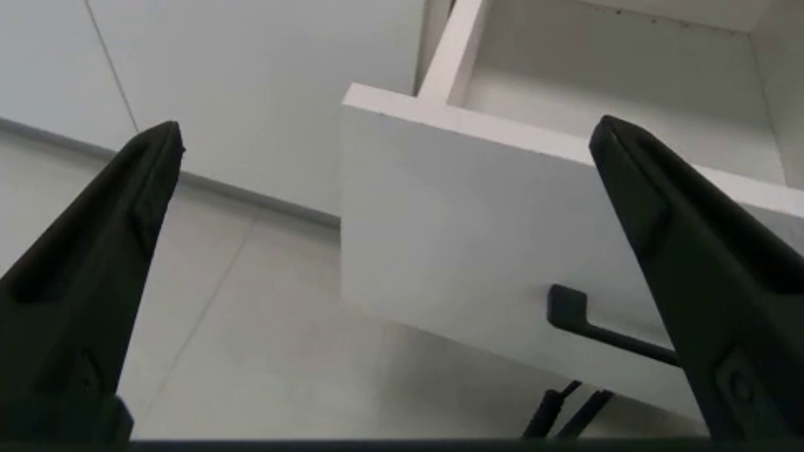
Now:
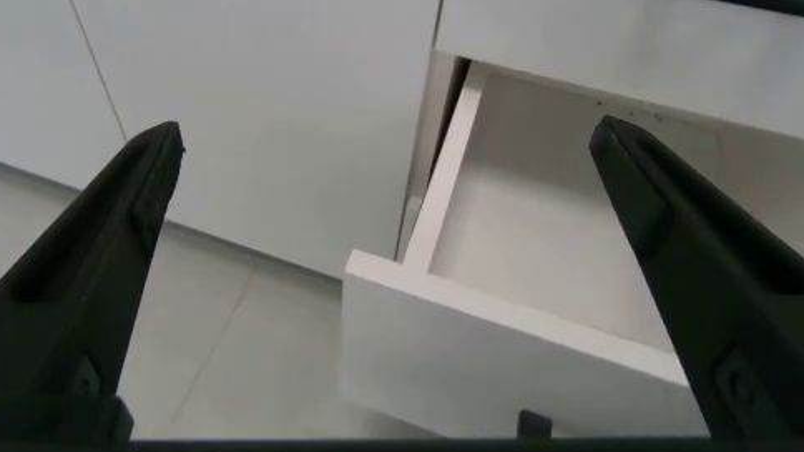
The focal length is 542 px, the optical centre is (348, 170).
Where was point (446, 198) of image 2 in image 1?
[456, 56]
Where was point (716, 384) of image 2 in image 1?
on the gripper
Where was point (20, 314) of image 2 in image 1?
on the gripper
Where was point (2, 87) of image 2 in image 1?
out of view
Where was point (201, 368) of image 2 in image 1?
[201, 317]
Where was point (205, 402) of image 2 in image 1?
[205, 352]
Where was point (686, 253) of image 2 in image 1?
on the gripper
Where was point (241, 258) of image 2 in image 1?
[242, 208]
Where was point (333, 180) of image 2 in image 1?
[334, 96]
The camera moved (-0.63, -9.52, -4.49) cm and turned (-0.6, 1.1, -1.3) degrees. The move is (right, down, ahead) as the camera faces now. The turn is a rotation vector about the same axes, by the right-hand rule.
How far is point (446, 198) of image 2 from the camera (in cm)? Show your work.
Match in image 1: (456, 56)
Lens distortion: small
Without the rotation = (456, 56) rotated by (0.6, -1.1, 1.3) degrees = (448, 53)
Disparity in y = 53 - 198 = -145 px
Pixels from centre = 53 - 170 = -117 px
Depth = (focal length · move down - pixels from centre · move ahead) / disparity = (542 · (-9.52) - (-117) · (-4.49)) / (-145) = (-5159.84 - 525.33) / (-145) = -5685.17 / (-145) = 39.2 cm
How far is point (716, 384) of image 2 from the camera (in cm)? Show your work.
Match in image 1: it moves with the camera, so can't triangulate
Estimated depth ≈ 8.7 cm
